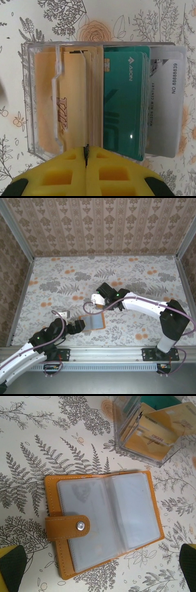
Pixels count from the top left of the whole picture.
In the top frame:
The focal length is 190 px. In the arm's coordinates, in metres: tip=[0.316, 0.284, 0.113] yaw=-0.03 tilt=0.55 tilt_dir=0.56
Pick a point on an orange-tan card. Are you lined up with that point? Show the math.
Orange-tan card: at (72, 95)
Where the gripper would land: (42, 116)
Gap right in the picture ≈ 0.018 m
Gap up in the picture ≈ 0.021 m
Picture right, in the arm's axes = (cos(yaw), sin(yaw)) = (cos(-0.03), sin(-0.03)) = (1.000, -0.030)
Picture up, in the arm's axes = (-sin(yaw), cos(yaw)) = (0.030, 1.000)
Move = gap right * picture right + gap up * picture up = 0.018 * (1.000, -0.030) + 0.021 * (0.030, 1.000) = (0.019, 0.020) m
Target = tip + move = (0.316, 0.284) + (0.019, 0.020) = (0.335, 0.304) m
Distance to move = sqrt(0.019^2 + 0.020^2) = 0.028 m
Lined up (within 0.02 m)? 0.028 >= 0.02, so no
